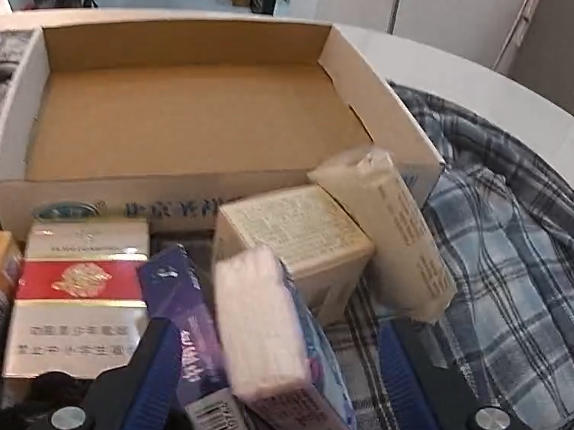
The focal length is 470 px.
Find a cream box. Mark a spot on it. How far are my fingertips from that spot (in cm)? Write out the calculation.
Where the fingertips would meet: at (279, 329), depth ≈ 13.1 cm
Cream box: at (293, 231), depth ≈ 18.3 cm
Ahead = object depth - fingertip depth = 18.3 - 13.1 = 5.2 cm
Right of the fingertips ≈ 0.5 cm
Down from the fingertips ≈ -2.6 cm
Straight-line distance = sqrt(ahead^2 + right^2 + down^2) = sqrt(5.2^2 + 0.5^2 + (-2.6)^2) = 5.8 cm
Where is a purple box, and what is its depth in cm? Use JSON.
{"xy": [205, 380], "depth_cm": 13.0}
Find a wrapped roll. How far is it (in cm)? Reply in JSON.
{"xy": [396, 227], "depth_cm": 18.3}
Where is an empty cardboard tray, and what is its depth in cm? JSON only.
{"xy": [190, 113], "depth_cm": 31.1}
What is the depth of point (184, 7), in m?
2.640
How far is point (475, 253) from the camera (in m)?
0.255
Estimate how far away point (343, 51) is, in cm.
34.9
